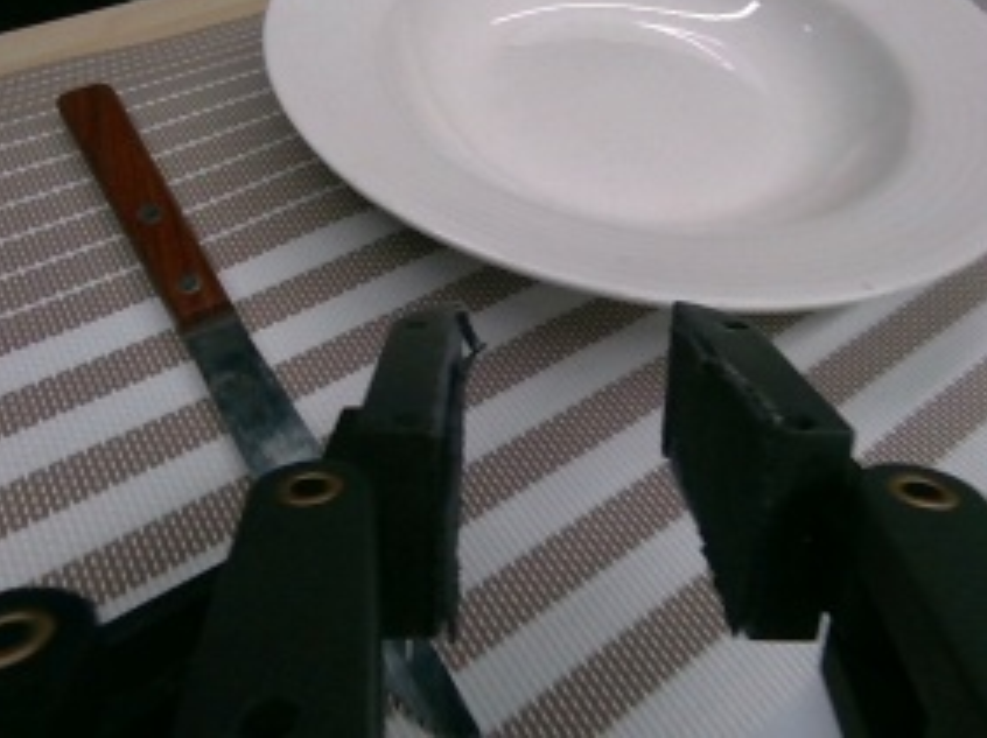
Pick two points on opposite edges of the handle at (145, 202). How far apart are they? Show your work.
True size ≈ 1.4 cm
Opposite edges: (120, 216), (169, 189)
Apparent size = √((169 - 120)² + (216 - 189)²) = 56 px
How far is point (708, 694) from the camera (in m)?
0.14
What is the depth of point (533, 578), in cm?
15.1
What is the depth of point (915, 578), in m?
0.06
